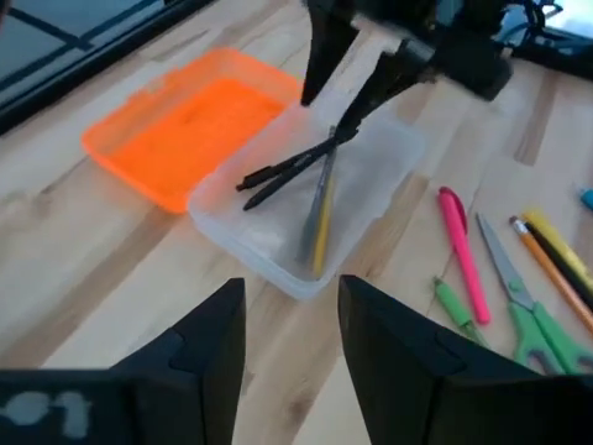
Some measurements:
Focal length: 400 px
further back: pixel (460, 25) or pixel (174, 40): pixel (174, 40)
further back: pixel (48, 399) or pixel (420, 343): pixel (420, 343)
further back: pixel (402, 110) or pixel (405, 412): pixel (402, 110)
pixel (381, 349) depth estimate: 3.2 inches
